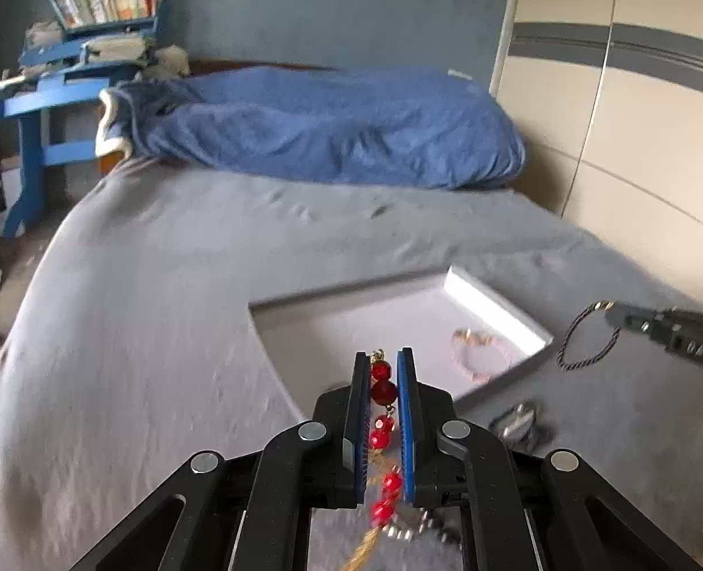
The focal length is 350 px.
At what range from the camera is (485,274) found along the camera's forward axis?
0.57 m

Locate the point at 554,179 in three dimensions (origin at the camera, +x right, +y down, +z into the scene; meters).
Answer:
(1.035, -0.549, 1.536)

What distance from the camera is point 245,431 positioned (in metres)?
0.26

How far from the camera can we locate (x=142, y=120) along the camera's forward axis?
0.78 meters

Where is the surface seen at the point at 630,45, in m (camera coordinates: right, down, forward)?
(1.215, -1.082, 0.911)

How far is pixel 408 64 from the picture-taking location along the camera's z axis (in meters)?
1.63

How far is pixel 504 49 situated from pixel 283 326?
223.8 cm

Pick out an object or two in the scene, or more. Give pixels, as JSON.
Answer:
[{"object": "blue desk", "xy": [48, 99]}, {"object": "red bead strand", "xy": [382, 393]}]

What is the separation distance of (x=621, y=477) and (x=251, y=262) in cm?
53.3

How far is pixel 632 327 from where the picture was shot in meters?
0.21

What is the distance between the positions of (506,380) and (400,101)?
107.8 cm

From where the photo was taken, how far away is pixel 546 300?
0.52m

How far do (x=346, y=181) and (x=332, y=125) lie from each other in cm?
18.4

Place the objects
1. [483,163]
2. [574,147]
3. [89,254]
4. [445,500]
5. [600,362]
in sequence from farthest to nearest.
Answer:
[574,147]
[483,163]
[89,254]
[600,362]
[445,500]

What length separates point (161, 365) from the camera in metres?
0.30

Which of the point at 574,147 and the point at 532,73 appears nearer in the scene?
the point at 574,147

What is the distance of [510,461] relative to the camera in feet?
0.20

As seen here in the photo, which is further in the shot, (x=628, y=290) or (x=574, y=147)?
(x=574, y=147)
